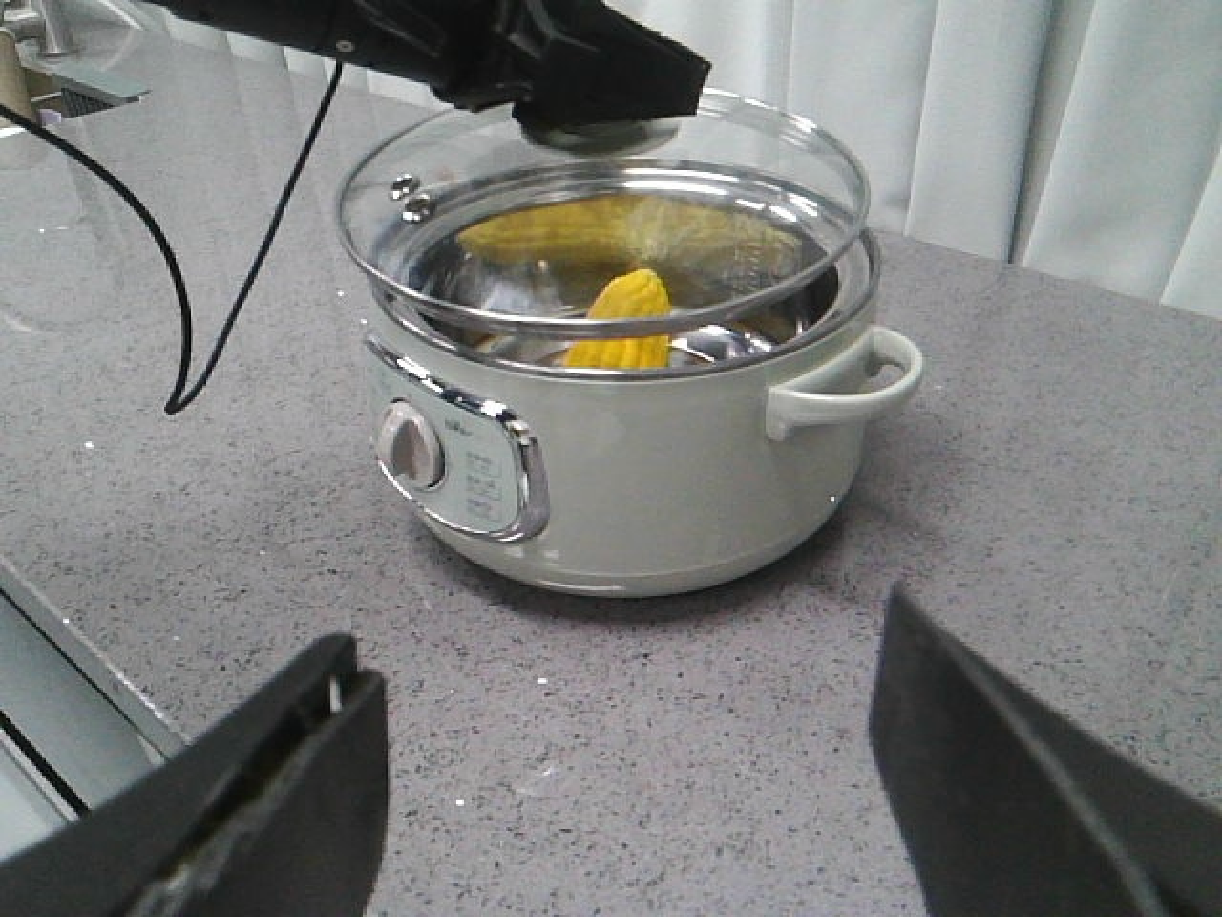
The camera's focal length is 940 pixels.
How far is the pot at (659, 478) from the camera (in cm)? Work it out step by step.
Actual size ≈ 22.0 cm
Opposite edges: (372, 381), (876, 306)
Size in the image = √((876 − 372)² + (381 − 306)²) = 510 px
Distance from the camera = focal length × actual size / size in the image = 940 × 22.0 / 510 = 40.5 cm
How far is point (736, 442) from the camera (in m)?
0.372
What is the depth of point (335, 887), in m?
0.099
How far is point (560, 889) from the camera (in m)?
0.330
